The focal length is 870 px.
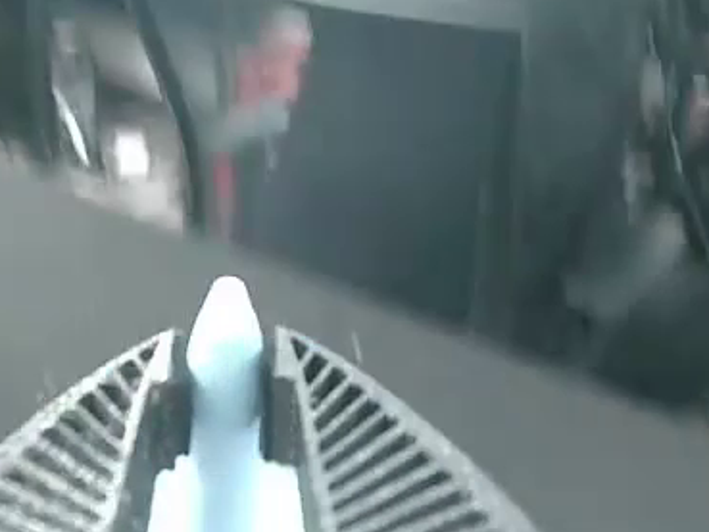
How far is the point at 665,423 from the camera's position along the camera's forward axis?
1.652 feet

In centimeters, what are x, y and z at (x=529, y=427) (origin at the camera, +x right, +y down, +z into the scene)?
(9.4, 8.7, 49.1)

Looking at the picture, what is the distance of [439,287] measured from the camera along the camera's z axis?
2.665 ft

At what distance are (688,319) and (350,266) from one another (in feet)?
1.218

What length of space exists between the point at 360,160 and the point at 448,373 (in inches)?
11.79

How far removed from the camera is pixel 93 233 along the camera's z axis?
629mm

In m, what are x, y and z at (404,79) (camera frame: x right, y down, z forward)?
(0.042, -0.156, 0.725)

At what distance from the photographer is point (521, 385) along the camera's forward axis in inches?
20.51

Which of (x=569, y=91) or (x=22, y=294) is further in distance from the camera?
(x=569, y=91)

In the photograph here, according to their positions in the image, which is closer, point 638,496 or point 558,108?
point 638,496

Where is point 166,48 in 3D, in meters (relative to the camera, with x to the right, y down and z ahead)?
(-0.180, -0.208, 0.810)

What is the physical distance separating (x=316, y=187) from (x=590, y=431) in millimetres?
394

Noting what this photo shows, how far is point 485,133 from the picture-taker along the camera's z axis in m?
0.714

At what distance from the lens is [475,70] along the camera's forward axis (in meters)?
0.695

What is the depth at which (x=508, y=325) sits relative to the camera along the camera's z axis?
815 millimetres

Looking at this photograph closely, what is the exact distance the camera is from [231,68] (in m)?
0.791

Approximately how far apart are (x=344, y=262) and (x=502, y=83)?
9.50 inches

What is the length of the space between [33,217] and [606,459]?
43.1 cm

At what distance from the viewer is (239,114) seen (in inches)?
32.21

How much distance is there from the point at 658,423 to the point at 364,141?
362mm

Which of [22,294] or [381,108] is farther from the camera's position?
[381,108]
